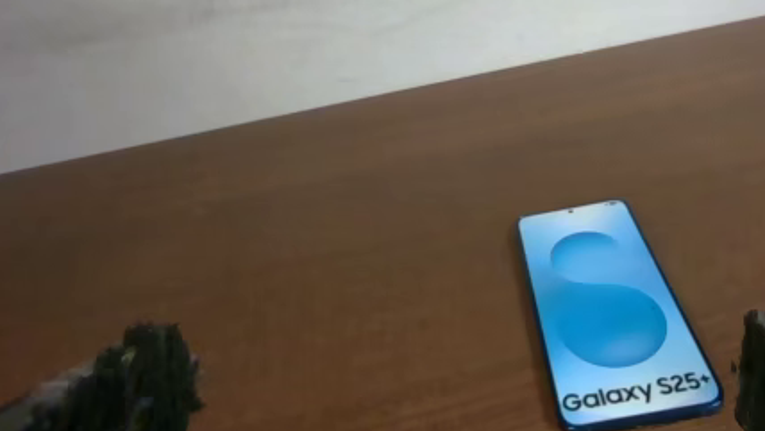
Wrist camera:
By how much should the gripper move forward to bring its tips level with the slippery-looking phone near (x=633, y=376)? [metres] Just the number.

0.130

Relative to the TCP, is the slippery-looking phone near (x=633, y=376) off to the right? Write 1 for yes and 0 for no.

1

